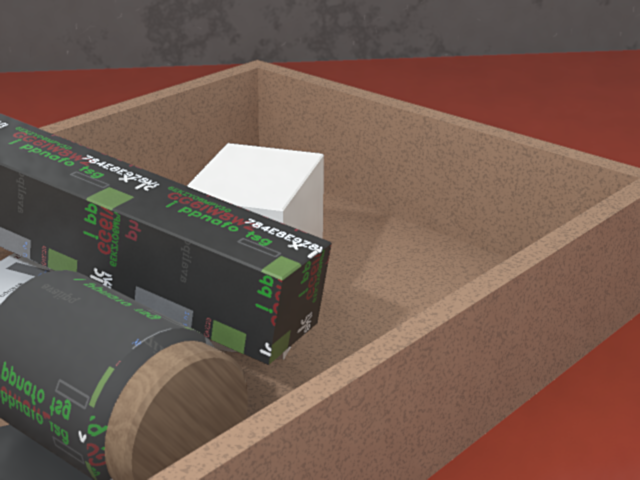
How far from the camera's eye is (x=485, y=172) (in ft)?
2.162

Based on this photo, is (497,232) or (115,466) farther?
(497,232)

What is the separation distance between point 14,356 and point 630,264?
0.313m

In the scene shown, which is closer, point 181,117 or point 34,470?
point 34,470

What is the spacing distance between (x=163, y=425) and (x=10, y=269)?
167mm

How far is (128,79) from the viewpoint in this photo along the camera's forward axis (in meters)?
0.969

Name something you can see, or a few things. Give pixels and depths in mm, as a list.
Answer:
- jar (111, 378): 428 mm

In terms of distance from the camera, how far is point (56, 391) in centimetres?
44.0

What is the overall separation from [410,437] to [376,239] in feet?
0.783

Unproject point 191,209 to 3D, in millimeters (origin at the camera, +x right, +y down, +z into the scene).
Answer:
(-57, -13, 505)

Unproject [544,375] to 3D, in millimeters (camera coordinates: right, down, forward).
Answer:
(108, 65, 547)

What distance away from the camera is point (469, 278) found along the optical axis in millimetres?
645

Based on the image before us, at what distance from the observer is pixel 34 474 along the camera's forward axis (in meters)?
0.475

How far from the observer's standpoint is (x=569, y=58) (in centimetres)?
103.8

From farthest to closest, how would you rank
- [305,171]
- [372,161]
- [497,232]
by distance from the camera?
[372,161], [497,232], [305,171]

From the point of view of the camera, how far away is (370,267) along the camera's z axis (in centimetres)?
65.6

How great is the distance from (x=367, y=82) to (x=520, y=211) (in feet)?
1.136

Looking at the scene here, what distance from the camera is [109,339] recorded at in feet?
1.445
